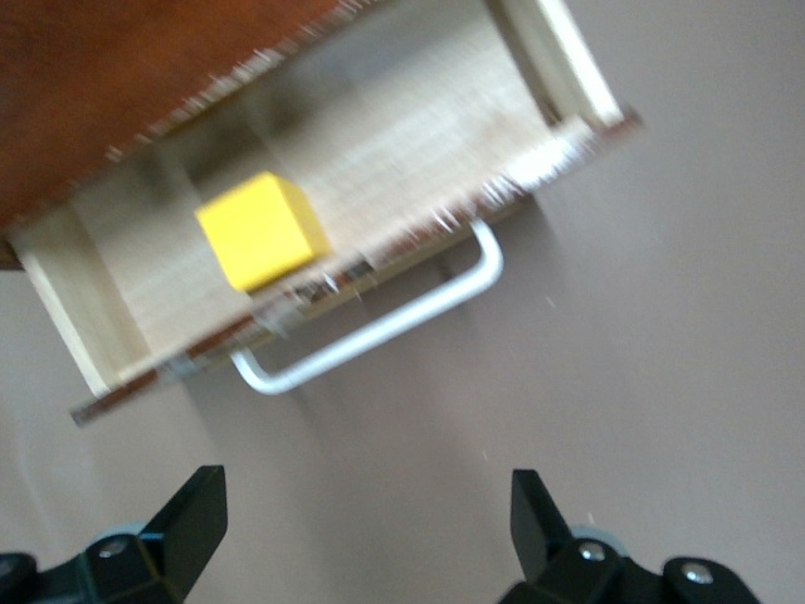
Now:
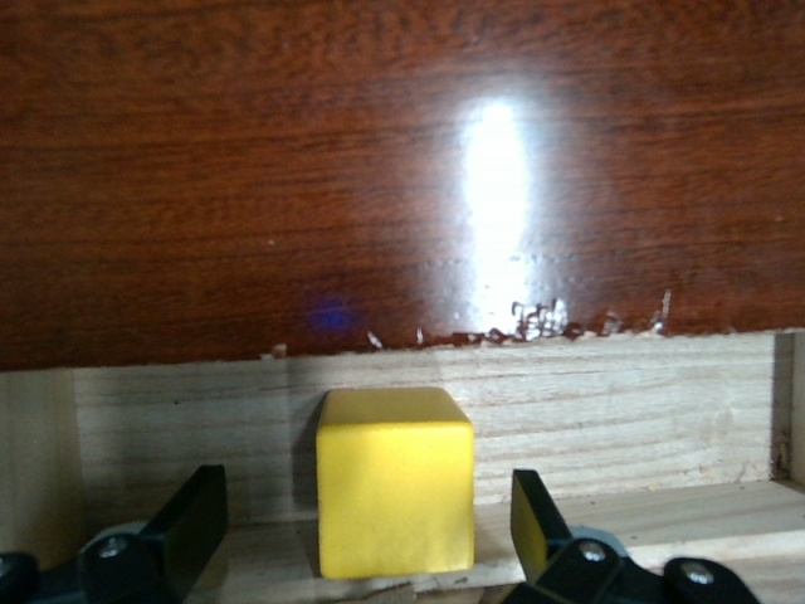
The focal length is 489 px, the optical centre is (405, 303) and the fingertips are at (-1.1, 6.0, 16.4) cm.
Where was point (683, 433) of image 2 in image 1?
[475, 145]
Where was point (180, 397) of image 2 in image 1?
[163, 261]
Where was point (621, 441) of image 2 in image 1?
[431, 167]
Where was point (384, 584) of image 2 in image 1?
[271, 291]
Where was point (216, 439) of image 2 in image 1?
[195, 281]
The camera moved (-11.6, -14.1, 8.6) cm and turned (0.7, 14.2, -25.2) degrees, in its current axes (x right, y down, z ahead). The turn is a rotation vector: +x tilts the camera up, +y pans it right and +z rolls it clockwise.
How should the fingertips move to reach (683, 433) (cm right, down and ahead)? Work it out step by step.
Match in image 1: (475, 145)
Lens distortion: small
With the camera's turn undone = (475, 145) rotated by (-0.7, -14.2, 25.2) degrees = (415, 172)
Shift in x = 415 - 683 = -268 px
Pixels from centre = 415 - 405 = 10 px
Depth = (focal length * move right - pixels from centre * move ahead) / shift = (489 * (-11.6) - 10 * 8.6) / (-268) = (-5672.4 - 86) / (-268) = -5758.4 / (-268) = 21.5 cm
Right of the camera: about 12.4 cm
Down from the camera: about 5.8 cm
From the fingertips = (right, down, depth) - fingertips = (12.4, 5.8, 21.5) - (-1.1, 6.0, 16.4) = (13.5, -0.2, 5.1) cm
Would closing now pinch that exact spot? no
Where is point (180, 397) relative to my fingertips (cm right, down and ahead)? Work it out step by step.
Match in image 1: (163, 261)
Lens distortion: small
With the camera's turn undone = (163, 261) rotated by (-0.7, -14.2, 25.2) degrees = (42, 116)
Shift in y = 116 - 397 = -281 px
Pixels from centre = 116 - 303 = -187 px
Depth = (focal length * move down - pixels from centre * move ahead) / shift = (489 * (-14.1) - (-187) * 8.6) / (-281) = (-6894.9 - (-1608.2)) / (-281) = -5286.7 / (-281) = 18.8 cm
Right of the camera = (x - centre x) * depth / focal length = (180 - 405) * 18.8 / 489 = -8.7 cm
Down from the camera = (y - centre y) * depth / focal length = (397 - 303) * 18.8 / 489 = 3.6 cm
From the fingertips = (right, down, depth) - fingertips = (-8.7, 3.6, 18.8) - (-1.1, 6.0, 16.4) = (-7.6, -2.4, 2.4) cm
Would closing now pinch that exact spot? no
